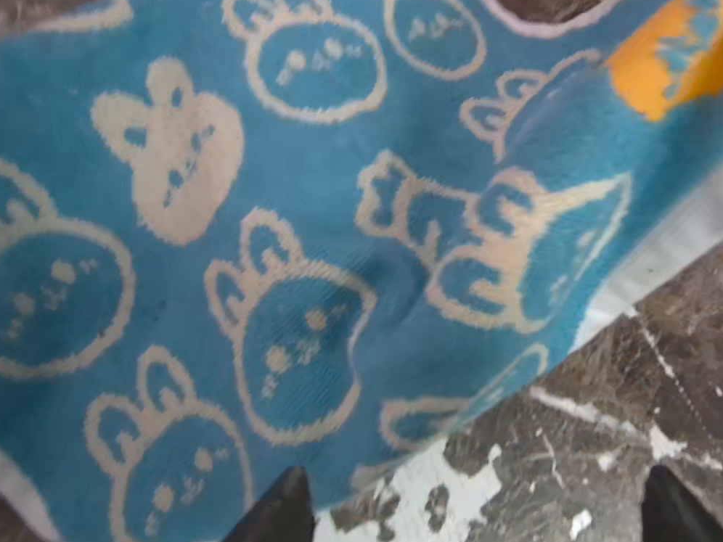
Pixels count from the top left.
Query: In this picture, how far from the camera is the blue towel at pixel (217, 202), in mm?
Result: about 187 millimeters
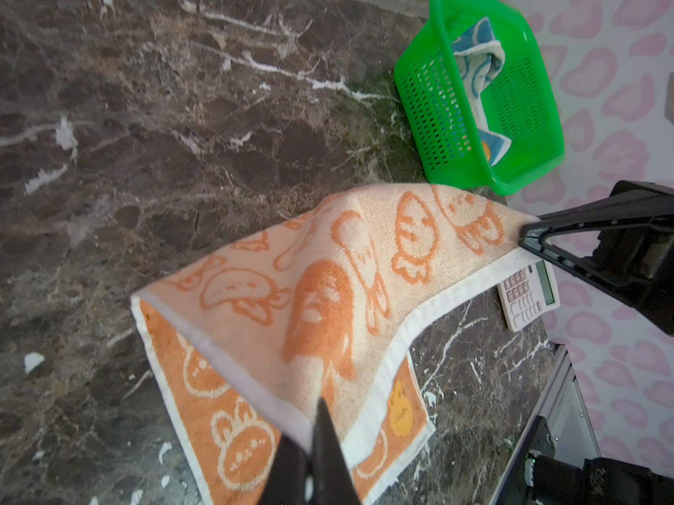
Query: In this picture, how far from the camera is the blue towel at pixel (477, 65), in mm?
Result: about 412 millimeters
